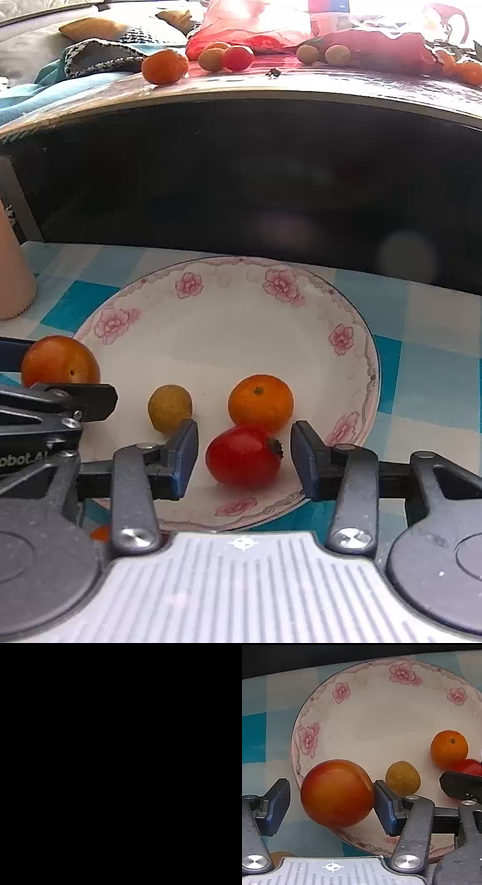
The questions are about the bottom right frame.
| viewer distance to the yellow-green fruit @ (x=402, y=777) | 18 cm. |
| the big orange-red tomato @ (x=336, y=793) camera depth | 13 cm. |
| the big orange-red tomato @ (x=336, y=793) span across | 4 cm. |
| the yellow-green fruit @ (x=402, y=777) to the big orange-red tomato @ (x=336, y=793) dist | 7 cm. |
